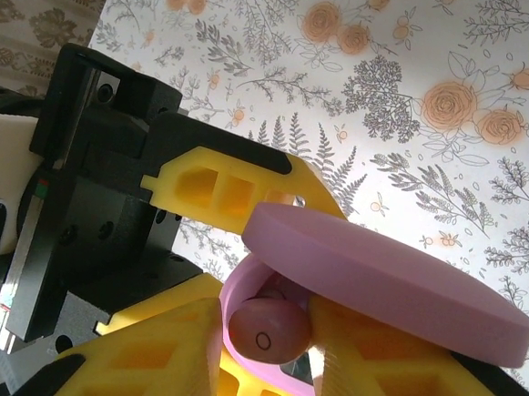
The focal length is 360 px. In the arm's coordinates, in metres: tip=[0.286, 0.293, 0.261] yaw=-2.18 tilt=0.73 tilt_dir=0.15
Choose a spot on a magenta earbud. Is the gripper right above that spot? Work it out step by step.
Magenta earbud: pixel (268, 328)
Where the gripper would land: (265, 312)
Gap right in the image ≈ 0.005 m
Gap up in the image ≈ -0.002 m
Image right, in the arm's axes = (cos(yaw), sin(yaw)) = (cos(-2.18), sin(-2.18)) = (-0.572, -0.820)
Image up, in the arm's axes = (-sin(yaw), cos(yaw)) = (0.820, -0.572)
Move = gap right · image right + gap up · image up = 0.005 · (-0.572, -0.820) + (-0.002) · (0.820, -0.572) = (-0.004, -0.003) m
New position = tip + move = (0.286, 0.293) + (-0.004, -0.003) = (0.282, 0.290) m
Distance to move = √((-0.004)² + (-0.003)²) = 0.005 m
Lined up (within 0.02 m)? 0.005 < 0.02, so yes
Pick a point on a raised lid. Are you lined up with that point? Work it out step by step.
Raised lid: pixel (395, 278)
Where the gripper would land: (265, 312)
Gap right in the image ≈ 0.037 m
Gap up in the image ≈ 0.016 m
Image right, in the arm's axes = (cos(yaw), sin(yaw)) = (cos(-2.18), sin(-2.18)) = (-0.572, -0.820)
Image up, in the arm's axes = (-sin(yaw), cos(yaw)) = (0.820, -0.572)
Move = gap right · image right + gap up · image up = 0.037 · (-0.572, -0.820) + 0.016 · (0.820, -0.572) = (-0.008, -0.039) m
New position = tip + move = (0.286, 0.293) + (-0.008, -0.039) = (0.278, 0.254) m
Distance to move = √((-0.008)² + (-0.039)²) = 0.040 m
Lined up (within 0.02 m)? 0.040 ≥ 0.02, so no
